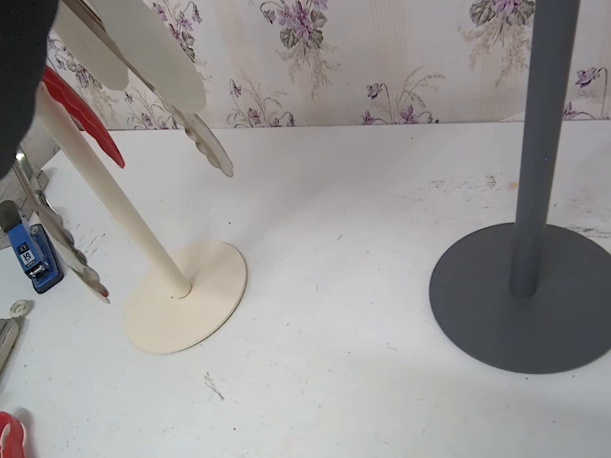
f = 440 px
Q: Estimate the distance between the camera and the point at (x=167, y=188). Answer in m.
A: Maybe 0.623 meters.
Q: From where this photo was taken, how far away is the point at (x=139, y=309), in m?
A: The depth is 0.458 meters.
Q: Please tell me the depth of the point at (x=548, y=403) as seen from the camera. Answer in m.
A: 0.292 meters or so.
Q: What depth would a depth sensor at the camera report for the point at (x=100, y=433), in m?
A: 0.367 meters or so.
Q: How far is the point at (x=118, y=432) from where the picture was taken, in m?
A: Estimated at 0.363 meters.
Q: Compute the depth of the point at (x=233, y=412) in camera coordinates. Answer in m.
A: Around 0.346 meters.
Q: Can you estimate how far the point at (x=118, y=432) is from the point at (x=167, y=188), in m?
A: It comes to 0.340 meters.
